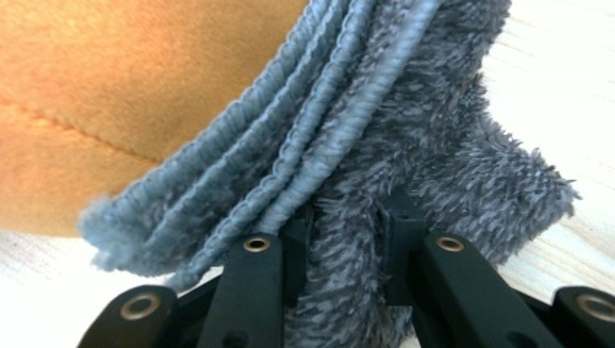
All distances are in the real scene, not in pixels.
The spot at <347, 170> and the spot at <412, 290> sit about 3.2 centimetres from each other.
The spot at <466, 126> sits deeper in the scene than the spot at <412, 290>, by 2.8 centimetres.
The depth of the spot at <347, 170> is 8.2 centimetres.
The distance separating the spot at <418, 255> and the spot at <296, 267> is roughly 2.7 centimetres.
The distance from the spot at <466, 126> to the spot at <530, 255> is 5.4 centimetres.
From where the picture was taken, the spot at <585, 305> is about 5.5 centimetres away.
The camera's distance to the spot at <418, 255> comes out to 6.8 centimetres.
